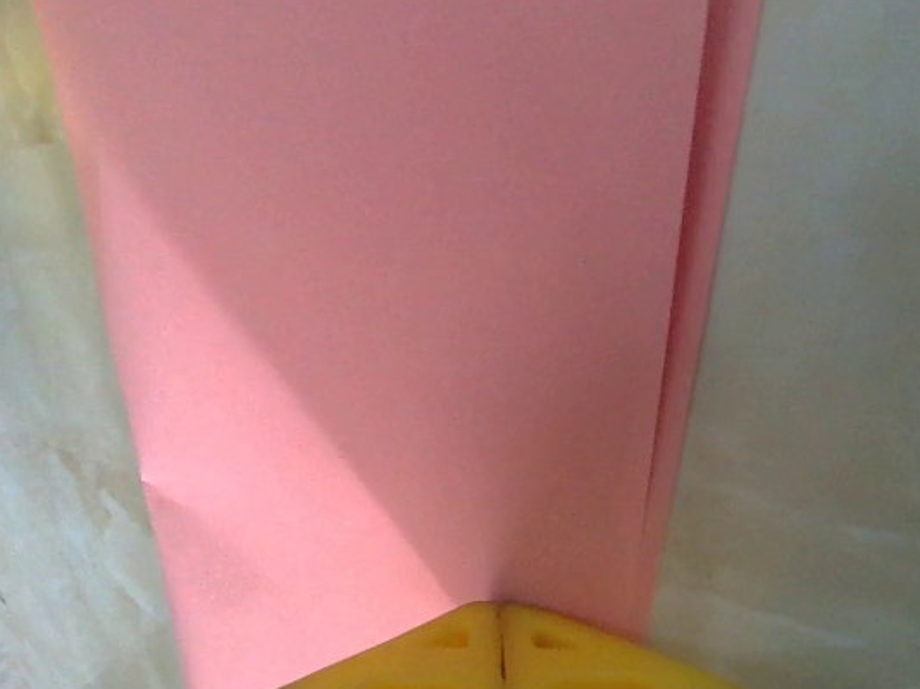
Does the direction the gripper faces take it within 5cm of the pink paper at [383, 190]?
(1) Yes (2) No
2

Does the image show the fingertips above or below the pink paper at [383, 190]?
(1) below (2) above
1

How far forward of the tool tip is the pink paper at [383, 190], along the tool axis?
0.9cm.

